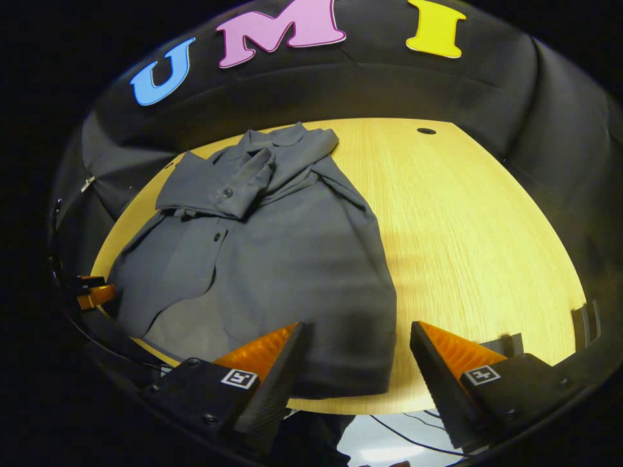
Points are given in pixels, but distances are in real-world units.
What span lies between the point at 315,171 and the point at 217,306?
0.265 metres

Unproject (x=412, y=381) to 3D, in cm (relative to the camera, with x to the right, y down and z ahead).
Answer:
(7.7, 14.4, 11.8)

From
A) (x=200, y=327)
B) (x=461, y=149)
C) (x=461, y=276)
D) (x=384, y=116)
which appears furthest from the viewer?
(x=384, y=116)

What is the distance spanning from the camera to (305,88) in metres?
0.475

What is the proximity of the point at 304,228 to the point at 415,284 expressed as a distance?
0.152 meters

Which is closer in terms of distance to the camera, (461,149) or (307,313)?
(307,313)

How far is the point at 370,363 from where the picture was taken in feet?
0.442

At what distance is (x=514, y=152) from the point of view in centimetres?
38.3

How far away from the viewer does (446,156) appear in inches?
13.46

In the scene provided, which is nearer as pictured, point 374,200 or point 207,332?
point 207,332

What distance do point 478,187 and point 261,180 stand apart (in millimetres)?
354

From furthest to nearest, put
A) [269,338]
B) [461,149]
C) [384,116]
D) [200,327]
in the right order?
[384,116]
[461,149]
[200,327]
[269,338]

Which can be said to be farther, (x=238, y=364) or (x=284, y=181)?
(x=284, y=181)

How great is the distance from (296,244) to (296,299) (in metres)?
0.078

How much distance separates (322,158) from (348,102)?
0.338 meters

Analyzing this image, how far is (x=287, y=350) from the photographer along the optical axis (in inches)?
4.07

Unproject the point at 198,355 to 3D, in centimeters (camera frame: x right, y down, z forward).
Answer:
(-13.7, 15.0, 17.1)

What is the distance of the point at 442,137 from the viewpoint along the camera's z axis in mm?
412

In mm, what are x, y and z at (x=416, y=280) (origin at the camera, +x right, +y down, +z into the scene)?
(104, 54, 185)

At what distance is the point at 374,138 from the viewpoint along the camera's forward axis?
44.5cm

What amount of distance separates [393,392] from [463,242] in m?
0.204

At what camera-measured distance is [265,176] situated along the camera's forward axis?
0.975ft

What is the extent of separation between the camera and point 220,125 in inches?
24.30
